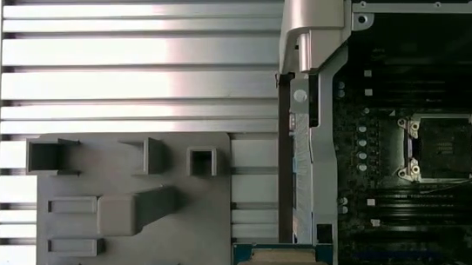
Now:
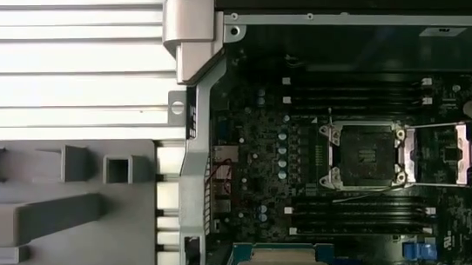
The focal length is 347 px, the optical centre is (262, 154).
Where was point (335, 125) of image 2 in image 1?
[413, 118]
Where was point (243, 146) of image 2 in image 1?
hidden
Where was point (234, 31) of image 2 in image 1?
[362, 19]
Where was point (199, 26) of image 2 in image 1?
[330, 14]
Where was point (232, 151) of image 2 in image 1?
hidden
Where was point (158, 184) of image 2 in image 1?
[233, 177]
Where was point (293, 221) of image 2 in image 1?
[376, 213]
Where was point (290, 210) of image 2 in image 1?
[373, 202]
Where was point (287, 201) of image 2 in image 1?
[368, 193]
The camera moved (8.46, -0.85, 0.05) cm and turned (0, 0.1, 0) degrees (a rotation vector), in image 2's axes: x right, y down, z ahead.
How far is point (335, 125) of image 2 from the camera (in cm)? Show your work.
In image 1: (413, 118)
Lens distortion: small
With the camera's turn undone = (413, 118) rotated by (0, -0.1, 0) degrees = (412, 118)
Disparity in x = 412 - 335 = 77 px
Pixels from centre = 412 - 262 = 150 px
Depth = (focal length * move right - pixels from centre * move ahead) / disparity = (347 * 8.46 - 150 * 0.05) / 77 = (2935.62 - 7.5) / 77 = 2928.12 / 77 = 38.0 cm
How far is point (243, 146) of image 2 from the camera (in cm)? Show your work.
In image 1: hidden, so can't triangulate
Depth by eye ~ 37.2 cm
